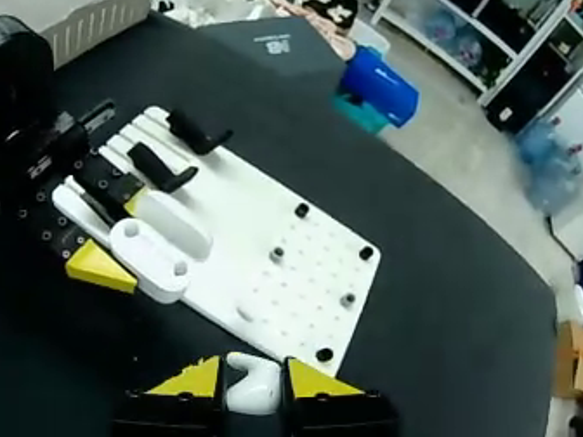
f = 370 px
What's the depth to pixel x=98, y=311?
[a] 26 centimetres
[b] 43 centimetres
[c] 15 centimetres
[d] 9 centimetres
a
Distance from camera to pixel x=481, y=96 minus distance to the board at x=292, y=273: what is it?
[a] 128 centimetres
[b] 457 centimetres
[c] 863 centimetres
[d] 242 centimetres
d
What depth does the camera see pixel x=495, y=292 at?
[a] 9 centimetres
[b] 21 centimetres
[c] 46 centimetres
c
